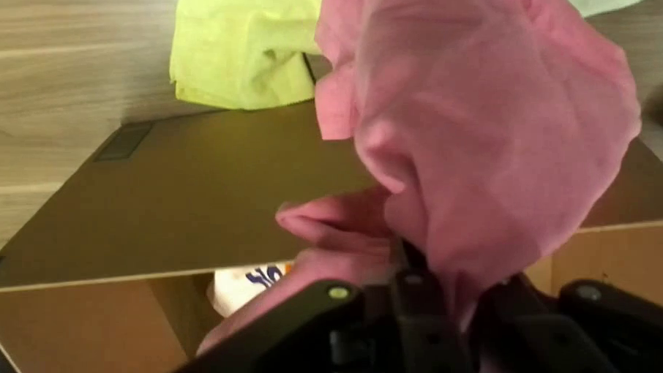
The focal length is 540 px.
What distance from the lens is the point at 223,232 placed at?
36.6cm

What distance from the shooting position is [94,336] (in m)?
0.49

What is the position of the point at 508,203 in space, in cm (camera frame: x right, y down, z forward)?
(4.9, 0.5, 14.9)

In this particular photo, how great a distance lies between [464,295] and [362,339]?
0.03 m

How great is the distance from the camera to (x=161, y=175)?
0.46m

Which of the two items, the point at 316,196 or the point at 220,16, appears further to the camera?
the point at 220,16

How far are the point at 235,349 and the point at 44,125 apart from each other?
0.59 m

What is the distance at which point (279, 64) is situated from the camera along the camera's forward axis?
52.0cm

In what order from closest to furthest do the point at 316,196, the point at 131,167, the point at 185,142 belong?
1. the point at 316,196
2. the point at 131,167
3. the point at 185,142

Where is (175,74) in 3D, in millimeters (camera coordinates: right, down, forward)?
(-159, -115, 546)

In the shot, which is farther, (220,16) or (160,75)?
(160,75)

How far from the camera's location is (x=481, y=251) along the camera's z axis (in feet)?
0.47

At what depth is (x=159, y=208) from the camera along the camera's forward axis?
1.346 ft

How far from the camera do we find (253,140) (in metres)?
0.49

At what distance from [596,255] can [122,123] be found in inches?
19.40

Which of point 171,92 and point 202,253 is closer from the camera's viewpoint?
point 202,253

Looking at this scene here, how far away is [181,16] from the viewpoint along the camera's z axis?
506 mm

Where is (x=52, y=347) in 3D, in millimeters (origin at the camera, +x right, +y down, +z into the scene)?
(-229, 132, 440)

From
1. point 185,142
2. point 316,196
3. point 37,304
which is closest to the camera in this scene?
point 316,196

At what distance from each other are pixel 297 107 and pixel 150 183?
0.17 metres

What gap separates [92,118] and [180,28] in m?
0.16

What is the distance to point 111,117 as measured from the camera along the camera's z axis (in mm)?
587

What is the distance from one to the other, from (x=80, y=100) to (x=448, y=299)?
21.63 inches
